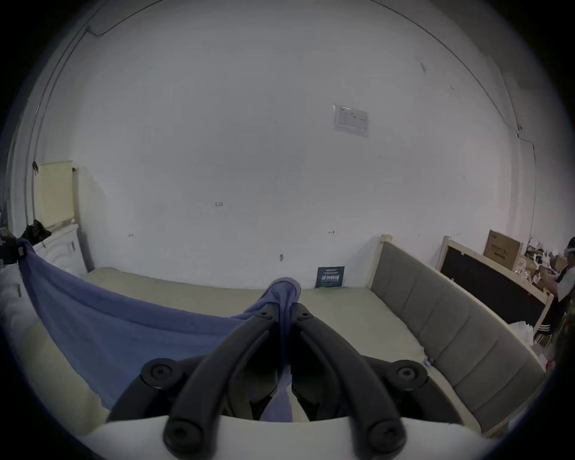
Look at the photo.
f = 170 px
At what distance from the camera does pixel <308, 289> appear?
96.3 centimeters

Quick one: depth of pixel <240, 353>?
5.6 centimeters

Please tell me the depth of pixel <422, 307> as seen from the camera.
52.1 centimeters

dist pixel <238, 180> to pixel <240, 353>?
82.1 centimeters

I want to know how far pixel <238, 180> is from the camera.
78.9 centimeters

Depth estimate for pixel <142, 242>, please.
80.0 centimeters

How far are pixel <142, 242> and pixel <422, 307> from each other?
151.3 centimeters

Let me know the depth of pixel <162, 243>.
82.0 centimeters

